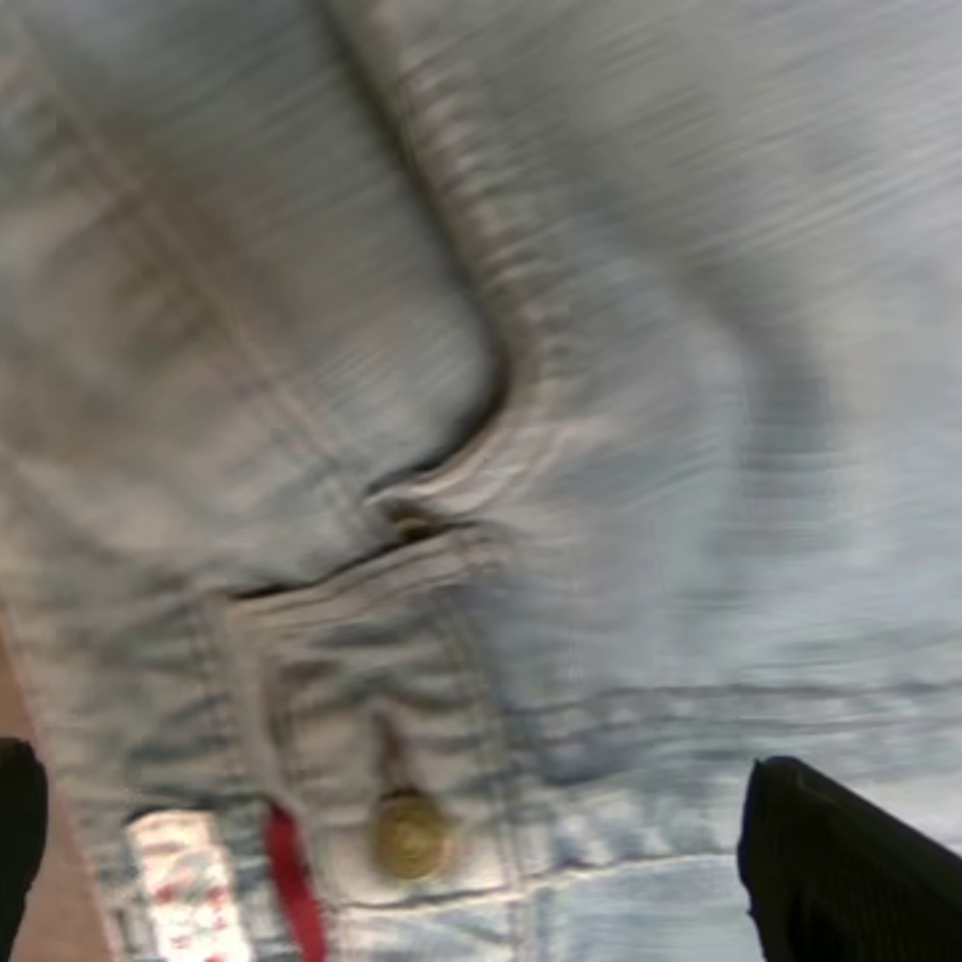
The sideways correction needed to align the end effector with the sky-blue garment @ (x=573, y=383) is 3.3 cm right.
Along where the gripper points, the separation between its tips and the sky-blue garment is 8.4 cm.
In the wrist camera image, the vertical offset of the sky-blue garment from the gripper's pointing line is 1.7 cm up.
